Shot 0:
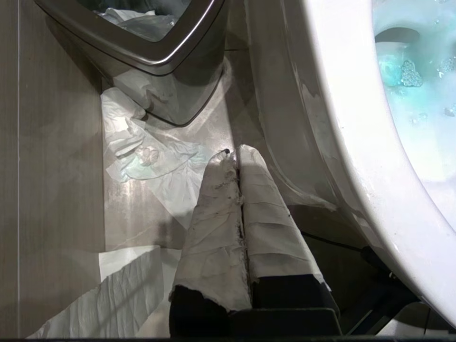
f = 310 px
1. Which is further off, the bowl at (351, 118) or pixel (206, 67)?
pixel (206, 67)
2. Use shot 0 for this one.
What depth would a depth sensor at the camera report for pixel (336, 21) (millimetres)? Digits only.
233
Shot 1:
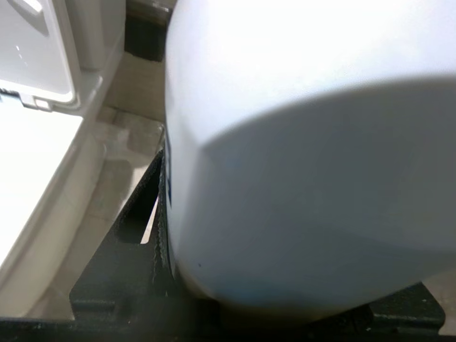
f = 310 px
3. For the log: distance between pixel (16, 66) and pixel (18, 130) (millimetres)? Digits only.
99
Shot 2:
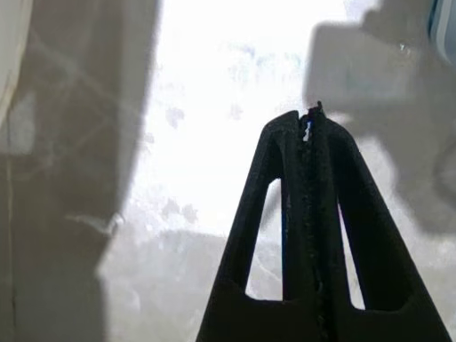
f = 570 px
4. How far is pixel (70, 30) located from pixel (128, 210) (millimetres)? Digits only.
134
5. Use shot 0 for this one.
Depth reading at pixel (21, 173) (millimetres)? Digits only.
372
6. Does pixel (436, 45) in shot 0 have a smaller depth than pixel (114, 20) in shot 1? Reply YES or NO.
YES.
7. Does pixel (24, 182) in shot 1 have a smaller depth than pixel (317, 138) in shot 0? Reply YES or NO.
NO.
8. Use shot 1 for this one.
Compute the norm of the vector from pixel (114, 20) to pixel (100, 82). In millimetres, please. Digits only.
113
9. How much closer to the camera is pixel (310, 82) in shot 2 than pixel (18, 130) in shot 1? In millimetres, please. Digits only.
73
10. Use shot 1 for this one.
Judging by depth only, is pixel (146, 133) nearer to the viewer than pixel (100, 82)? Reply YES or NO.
NO.
